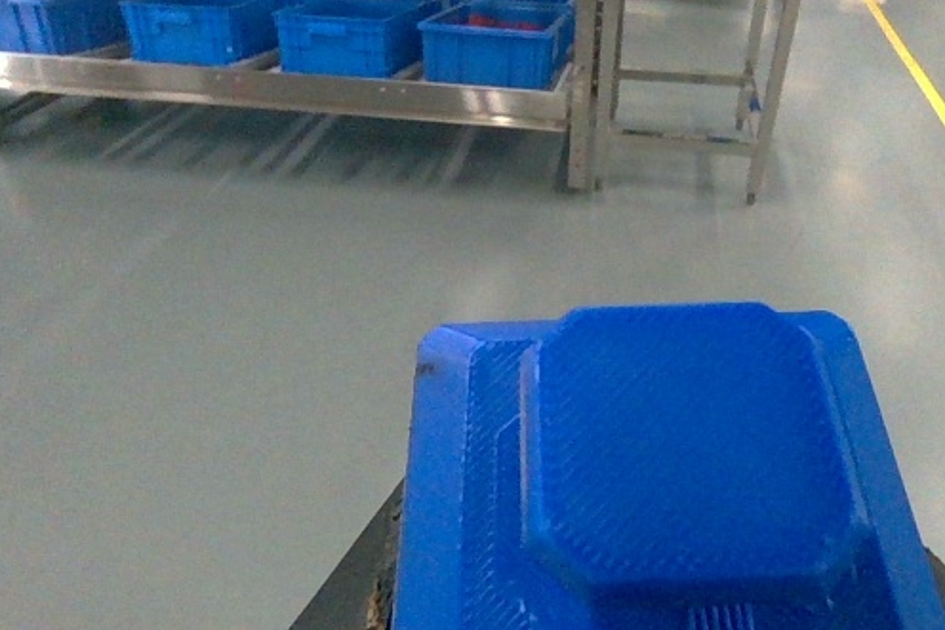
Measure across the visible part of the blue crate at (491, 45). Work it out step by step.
Physical span ≈ 35.0 cm
Edge pixels: (424, 41), (558, 49)
Apparent span = √((558 − 424)² + (49 − 41)²) = 134 px
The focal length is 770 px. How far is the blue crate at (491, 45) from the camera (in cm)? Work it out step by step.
Distance from the camera = focal length × physical span ÷ apparent span = 770 × 35.0 ÷ 134 = 201.1 cm
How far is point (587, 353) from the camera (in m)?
0.070
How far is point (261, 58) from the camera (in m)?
2.209
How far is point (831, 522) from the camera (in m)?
0.062
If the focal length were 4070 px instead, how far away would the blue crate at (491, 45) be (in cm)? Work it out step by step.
Distance from the camera = focal length × physical span ÷ apparent span = 4070 × 35.0 ÷ 134 = 1063.1 cm
